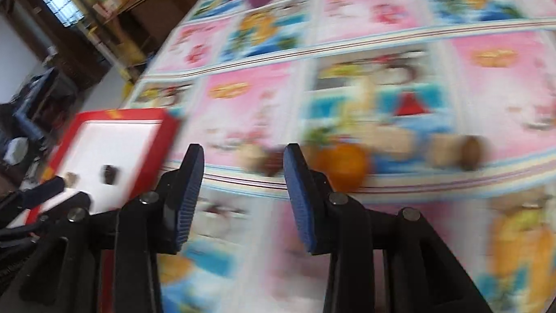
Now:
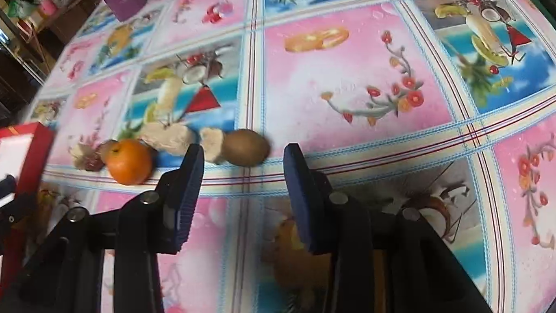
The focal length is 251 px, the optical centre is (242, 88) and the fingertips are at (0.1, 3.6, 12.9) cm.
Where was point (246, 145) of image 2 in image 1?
[474, 150]
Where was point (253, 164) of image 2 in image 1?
[473, 168]
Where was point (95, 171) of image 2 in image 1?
[265, 175]
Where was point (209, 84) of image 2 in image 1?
[415, 88]
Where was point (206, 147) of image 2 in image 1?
[435, 153]
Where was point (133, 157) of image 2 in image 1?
[358, 162]
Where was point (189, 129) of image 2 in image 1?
[410, 133]
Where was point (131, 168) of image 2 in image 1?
[358, 174]
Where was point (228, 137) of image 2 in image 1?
[466, 142]
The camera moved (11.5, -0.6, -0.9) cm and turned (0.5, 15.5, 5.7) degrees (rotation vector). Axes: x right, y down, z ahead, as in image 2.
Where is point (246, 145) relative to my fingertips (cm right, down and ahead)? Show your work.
Same point in image 1: (474, 150)
Lens distortion: too large to triangulate
Depth ≈ 13.9 cm
Right of the camera = (x - centre x) · depth / focal length = (246 - 242) · 13.9 / 251 = 0.2 cm
Down from the camera = (y - centre y) · depth / focal length = (145 - 88) · 13.9 / 251 = 3.2 cm
Offset = (right, down, depth) - fingertips = (0.2, 3.2, 13.9) - (0.1, 3.6, 12.9) = (0.1, -0.4, 1.0) cm
Would closing now pinch that exact spot? maybe
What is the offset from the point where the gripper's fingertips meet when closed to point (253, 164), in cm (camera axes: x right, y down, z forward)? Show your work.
Same point in image 1: (473, 168)
Lens distortion: too large to triangulate
Depth ≈ 14.3 cm
Right of the camera = (x - centre x) · depth / focal length = (253 - 242) · 14.3 / 251 = 0.6 cm
Down from the camera = (y - centre y) · depth / focal length = (164 - 88) · 14.3 / 251 = 4.3 cm
Offset = (right, down, depth) - fingertips = (0.6, 4.3, 14.3) - (0.1, 3.6, 12.9) = (0.5, 0.7, 1.4) cm
Would closing now pinch that exact spot? maybe
